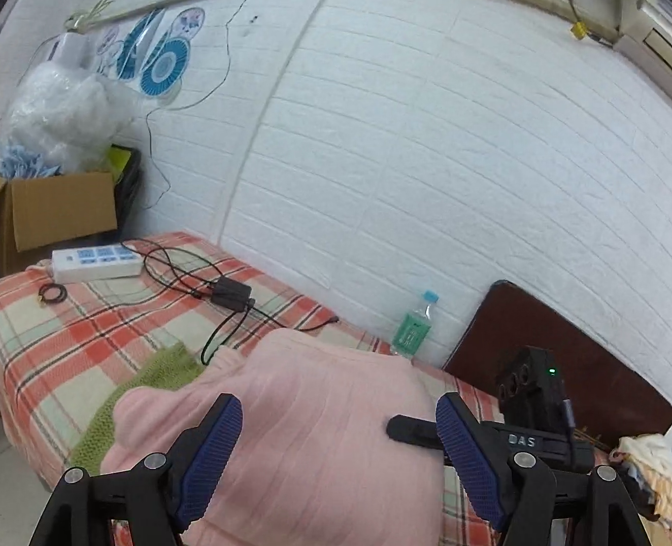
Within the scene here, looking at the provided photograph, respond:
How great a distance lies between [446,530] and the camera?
0.23 metres

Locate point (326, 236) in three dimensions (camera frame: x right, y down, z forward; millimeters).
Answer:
(-21, -77, 651)

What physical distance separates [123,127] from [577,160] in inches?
45.79

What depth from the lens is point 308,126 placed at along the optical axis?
0.61m

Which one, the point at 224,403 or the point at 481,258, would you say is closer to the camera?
the point at 224,403

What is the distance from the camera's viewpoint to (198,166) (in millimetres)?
681

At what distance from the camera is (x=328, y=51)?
56.2 cm

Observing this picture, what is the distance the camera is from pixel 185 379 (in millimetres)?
289

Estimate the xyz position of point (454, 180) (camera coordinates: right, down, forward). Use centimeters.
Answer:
(23.0, -18.7, 57.1)

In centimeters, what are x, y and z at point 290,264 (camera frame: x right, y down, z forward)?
(-9.9, -2.0, 68.2)

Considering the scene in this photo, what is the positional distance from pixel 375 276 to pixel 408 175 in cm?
21.8

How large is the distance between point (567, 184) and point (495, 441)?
0.66 m

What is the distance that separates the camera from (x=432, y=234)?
0.60 meters

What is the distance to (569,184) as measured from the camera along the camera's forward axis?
1.669ft

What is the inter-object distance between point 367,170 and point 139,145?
2.105ft

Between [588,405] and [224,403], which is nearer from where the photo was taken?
[224,403]

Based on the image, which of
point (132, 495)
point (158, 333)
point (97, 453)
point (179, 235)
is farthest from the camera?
point (179, 235)

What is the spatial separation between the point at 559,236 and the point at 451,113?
335 mm

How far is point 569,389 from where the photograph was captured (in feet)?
1.84

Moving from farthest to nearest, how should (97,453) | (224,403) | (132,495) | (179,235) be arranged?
(179,235)
(97,453)
(224,403)
(132,495)

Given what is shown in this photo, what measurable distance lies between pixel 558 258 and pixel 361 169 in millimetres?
454

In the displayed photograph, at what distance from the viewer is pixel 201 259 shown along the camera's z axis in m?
0.63

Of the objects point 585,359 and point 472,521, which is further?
point 585,359
